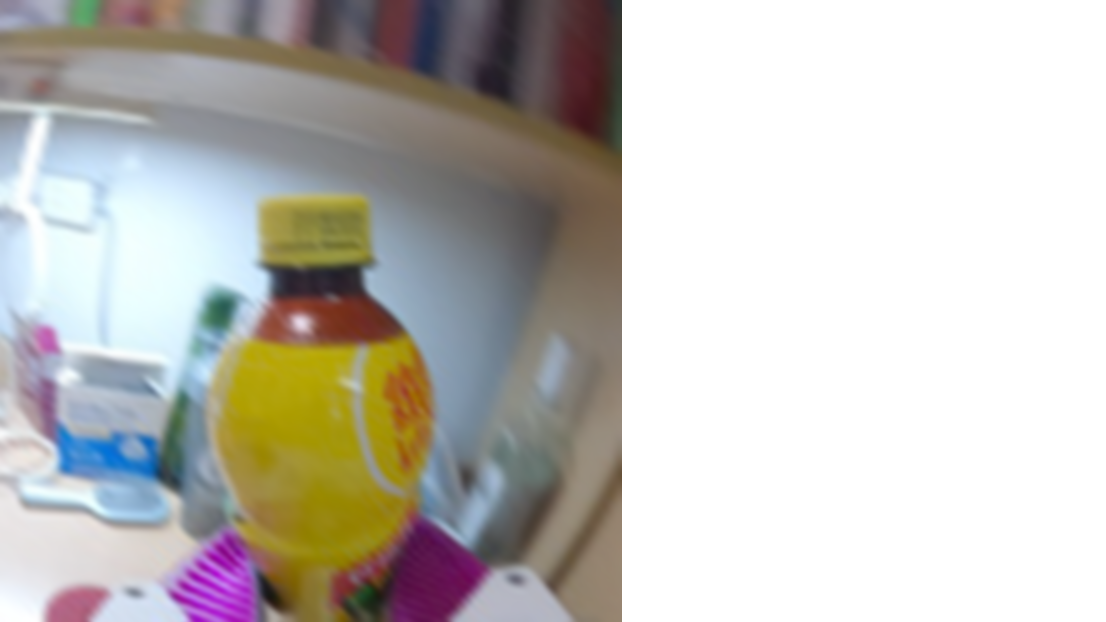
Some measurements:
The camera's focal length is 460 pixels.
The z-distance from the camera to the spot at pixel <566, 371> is 15.2 inches.
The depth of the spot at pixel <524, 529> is 16.1 inches.
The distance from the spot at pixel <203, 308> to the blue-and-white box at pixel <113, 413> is 6.2 inches.
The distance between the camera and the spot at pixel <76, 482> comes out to 18.3 inches.
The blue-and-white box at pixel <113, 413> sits 18.7 inches from the camera.
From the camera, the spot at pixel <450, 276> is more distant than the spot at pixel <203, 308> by 7.1 inches.
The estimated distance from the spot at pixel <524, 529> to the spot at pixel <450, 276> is 15.1 inches.
